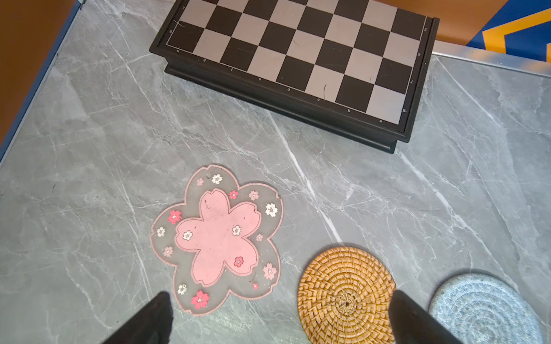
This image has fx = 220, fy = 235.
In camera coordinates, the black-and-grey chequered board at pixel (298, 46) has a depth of 0.269 meters.
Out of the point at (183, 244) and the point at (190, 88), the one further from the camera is the point at (190, 88).
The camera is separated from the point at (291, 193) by 0.267 meters.
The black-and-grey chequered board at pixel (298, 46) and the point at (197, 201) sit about 0.210 meters from each other.
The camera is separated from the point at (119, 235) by 0.266 meters.
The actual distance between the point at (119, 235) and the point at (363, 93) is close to 0.320 meters.
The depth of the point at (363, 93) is 0.251 meters.
